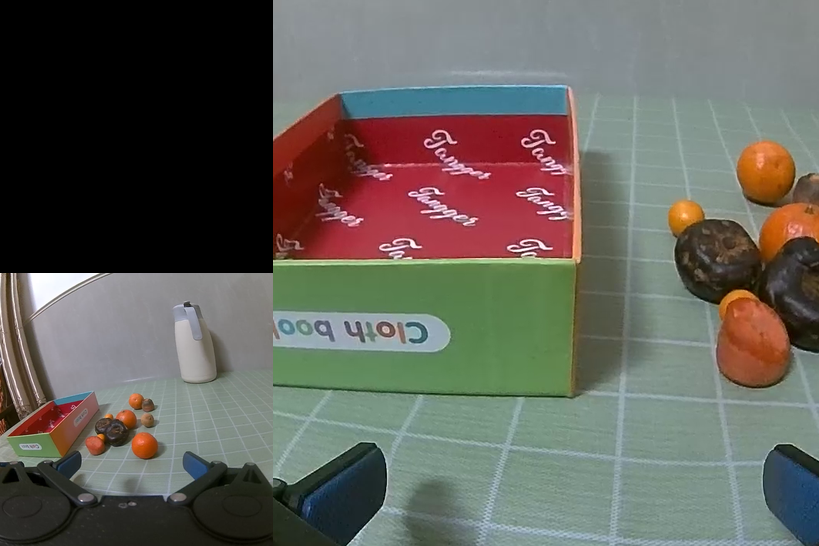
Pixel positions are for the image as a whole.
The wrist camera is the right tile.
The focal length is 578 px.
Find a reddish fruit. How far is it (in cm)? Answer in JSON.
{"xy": [752, 344], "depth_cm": 21.3}
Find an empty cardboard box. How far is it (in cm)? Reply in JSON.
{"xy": [363, 325], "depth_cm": 18.8}
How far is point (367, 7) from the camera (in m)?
0.583
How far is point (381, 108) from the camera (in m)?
0.376
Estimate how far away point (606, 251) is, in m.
0.305
